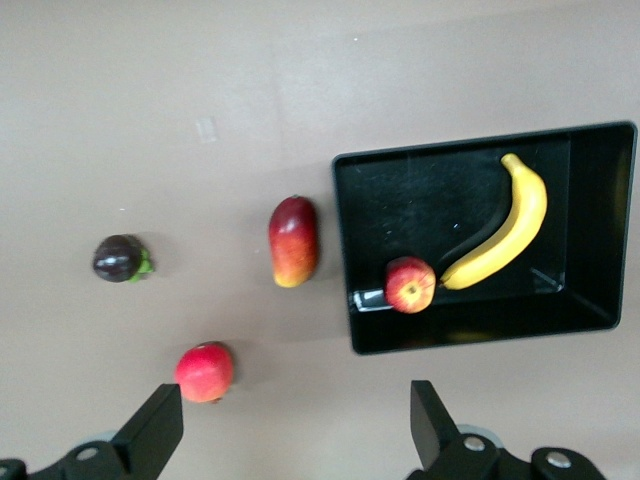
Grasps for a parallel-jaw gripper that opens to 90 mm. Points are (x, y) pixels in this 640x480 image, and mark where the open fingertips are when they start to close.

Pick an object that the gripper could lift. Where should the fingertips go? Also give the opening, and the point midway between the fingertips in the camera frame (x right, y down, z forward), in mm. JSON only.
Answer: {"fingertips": [[376, 296], [437, 265]], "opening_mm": 90, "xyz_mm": [111, 49, 512]}

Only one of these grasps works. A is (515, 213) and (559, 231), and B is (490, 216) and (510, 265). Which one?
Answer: B

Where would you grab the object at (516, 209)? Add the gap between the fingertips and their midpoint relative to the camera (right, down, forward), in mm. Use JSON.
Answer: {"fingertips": [[479, 227], [528, 248]], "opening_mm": 75, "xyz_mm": [243, -8, 518]}

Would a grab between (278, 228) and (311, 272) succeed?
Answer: No

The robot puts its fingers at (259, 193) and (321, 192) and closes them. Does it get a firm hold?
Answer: No

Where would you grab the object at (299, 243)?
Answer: [[262, 241], [326, 241]]

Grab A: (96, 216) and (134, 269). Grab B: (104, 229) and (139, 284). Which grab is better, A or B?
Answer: B

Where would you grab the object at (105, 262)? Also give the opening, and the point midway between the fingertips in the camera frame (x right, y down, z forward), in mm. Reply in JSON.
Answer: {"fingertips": [[103, 231], [140, 283]], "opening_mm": 83, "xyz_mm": [-270, 18, 518]}

